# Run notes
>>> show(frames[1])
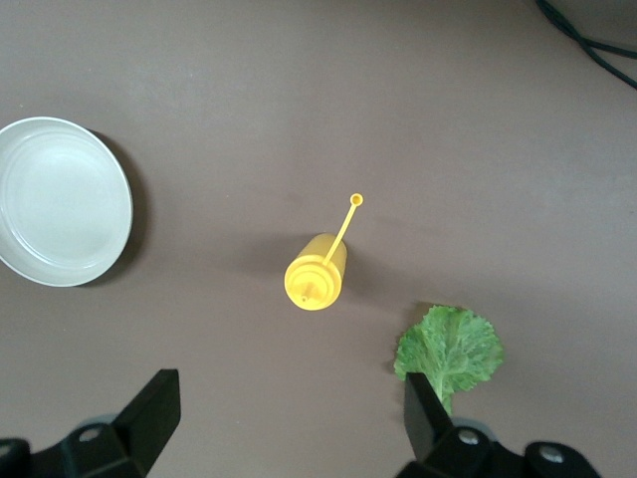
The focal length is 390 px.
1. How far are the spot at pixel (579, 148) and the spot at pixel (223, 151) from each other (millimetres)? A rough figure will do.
The distance is about 394 mm.
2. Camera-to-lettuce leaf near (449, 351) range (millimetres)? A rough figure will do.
440 mm from the camera.
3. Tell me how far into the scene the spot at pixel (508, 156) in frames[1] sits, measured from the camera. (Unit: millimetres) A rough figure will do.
I'd say 419 mm.
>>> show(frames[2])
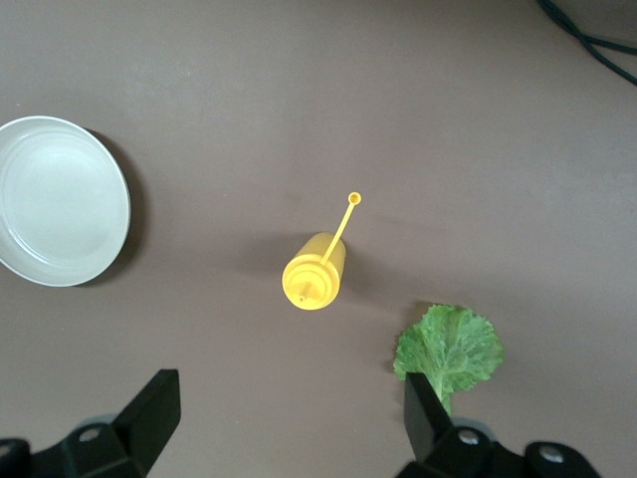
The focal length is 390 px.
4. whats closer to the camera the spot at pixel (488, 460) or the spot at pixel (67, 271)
The spot at pixel (488, 460), I think.
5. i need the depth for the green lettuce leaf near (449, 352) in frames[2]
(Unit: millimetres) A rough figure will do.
About 438 mm.
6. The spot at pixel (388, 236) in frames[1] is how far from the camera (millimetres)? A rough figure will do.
Looks like 445 mm.
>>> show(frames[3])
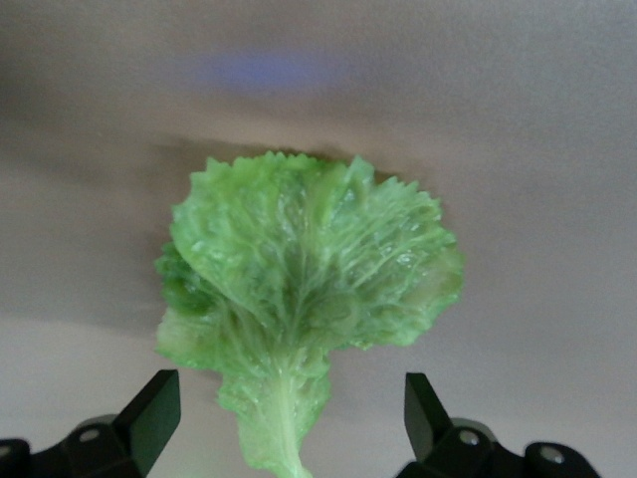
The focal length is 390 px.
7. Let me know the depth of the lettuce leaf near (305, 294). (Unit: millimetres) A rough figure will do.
It's roughly 140 mm from the lens.
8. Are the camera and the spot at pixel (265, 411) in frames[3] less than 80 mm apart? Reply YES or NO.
NO
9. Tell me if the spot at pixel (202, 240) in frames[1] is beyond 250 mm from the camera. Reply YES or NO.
YES
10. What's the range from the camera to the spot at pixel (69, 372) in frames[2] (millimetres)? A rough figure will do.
511 mm from the camera.
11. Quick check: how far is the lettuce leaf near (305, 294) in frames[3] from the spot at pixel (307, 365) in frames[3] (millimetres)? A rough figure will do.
roughly 44 mm
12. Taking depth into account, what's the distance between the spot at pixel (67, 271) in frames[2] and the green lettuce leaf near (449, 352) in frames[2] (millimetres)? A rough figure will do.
Best guess: 471 mm.
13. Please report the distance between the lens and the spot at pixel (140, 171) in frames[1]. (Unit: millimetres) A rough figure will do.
The depth is 461 mm.
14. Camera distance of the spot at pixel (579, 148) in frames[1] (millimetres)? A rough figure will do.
411 mm, roughly.
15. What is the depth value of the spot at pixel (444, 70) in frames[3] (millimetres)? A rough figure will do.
114 mm or so.
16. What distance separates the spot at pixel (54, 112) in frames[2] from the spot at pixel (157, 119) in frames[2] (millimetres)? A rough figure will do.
Somewhere around 130 mm.
